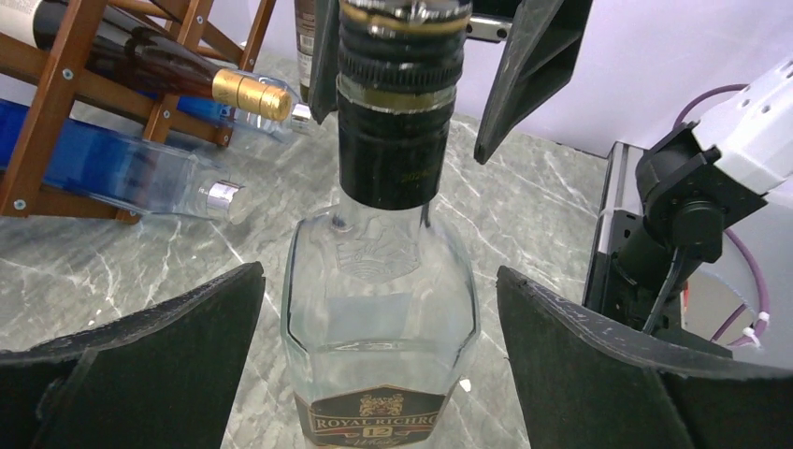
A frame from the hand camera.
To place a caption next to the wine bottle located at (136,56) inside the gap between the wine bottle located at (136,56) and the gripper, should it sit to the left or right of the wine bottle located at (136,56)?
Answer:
Right
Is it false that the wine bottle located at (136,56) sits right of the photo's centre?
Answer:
Yes
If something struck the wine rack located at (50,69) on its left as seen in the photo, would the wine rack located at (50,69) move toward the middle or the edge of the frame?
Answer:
The middle
